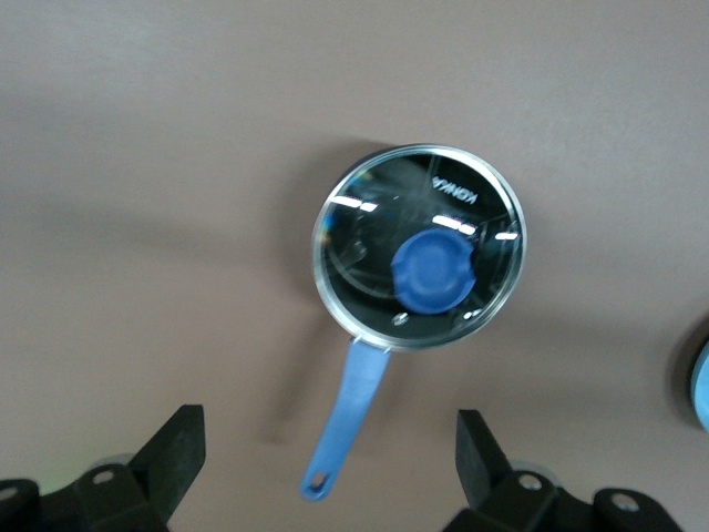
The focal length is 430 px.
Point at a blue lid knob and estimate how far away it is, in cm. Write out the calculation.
Location: (433, 275)
Endpoints: (428, 230), (439, 312)
Apparent span = √((439 - 428)² + (312 - 230)²) = 83 px
True span ≈ 5.9 cm
Depth = focal length × true span / apparent span = 430 × 5.9 / 83 = 30.6 cm
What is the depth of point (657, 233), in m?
0.447
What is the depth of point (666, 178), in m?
0.429
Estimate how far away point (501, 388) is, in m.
0.494
